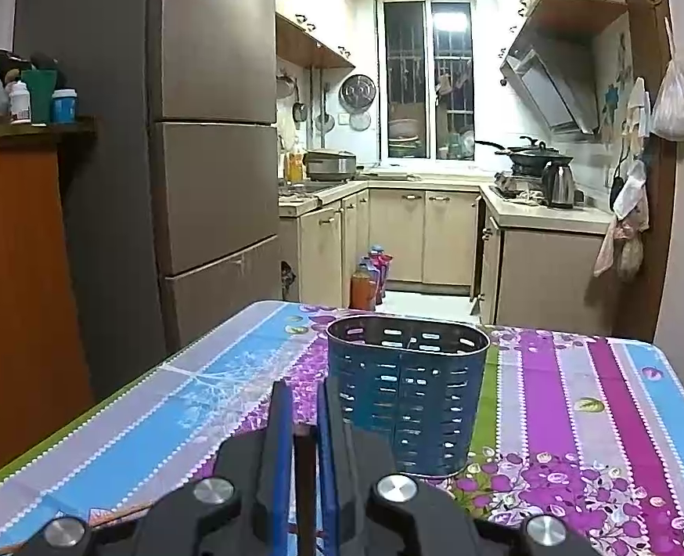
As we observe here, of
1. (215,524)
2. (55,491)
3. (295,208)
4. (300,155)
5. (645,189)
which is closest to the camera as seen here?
(215,524)

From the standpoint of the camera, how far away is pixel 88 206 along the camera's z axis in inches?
41.87

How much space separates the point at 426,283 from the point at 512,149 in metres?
1.240

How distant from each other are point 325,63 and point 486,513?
3319 mm

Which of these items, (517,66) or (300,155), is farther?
(300,155)

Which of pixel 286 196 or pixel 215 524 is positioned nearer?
pixel 215 524

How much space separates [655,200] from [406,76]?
2596mm

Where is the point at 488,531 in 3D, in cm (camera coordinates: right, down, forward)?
(2.7, 4.4, 7.4)

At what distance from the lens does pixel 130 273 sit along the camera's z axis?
1.070m

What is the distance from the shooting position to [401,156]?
3696 millimetres

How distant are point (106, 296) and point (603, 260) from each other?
160.6 cm

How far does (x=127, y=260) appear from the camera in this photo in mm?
1063

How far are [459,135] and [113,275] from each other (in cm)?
309.5

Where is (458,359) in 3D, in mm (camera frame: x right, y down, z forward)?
(102, 70, 408)

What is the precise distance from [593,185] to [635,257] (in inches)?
36.05

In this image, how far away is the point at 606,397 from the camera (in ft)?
1.878

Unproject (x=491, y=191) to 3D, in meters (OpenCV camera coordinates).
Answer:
(0.863, -0.493, 2.636)

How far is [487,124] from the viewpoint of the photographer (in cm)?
345.1

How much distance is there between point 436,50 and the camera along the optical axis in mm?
3420

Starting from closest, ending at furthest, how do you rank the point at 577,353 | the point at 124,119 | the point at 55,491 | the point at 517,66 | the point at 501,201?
the point at 55,491 → the point at 577,353 → the point at 124,119 → the point at 501,201 → the point at 517,66

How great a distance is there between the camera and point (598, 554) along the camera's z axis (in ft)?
0.197

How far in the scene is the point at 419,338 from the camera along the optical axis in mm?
484

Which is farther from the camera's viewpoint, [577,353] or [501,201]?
[501,201]
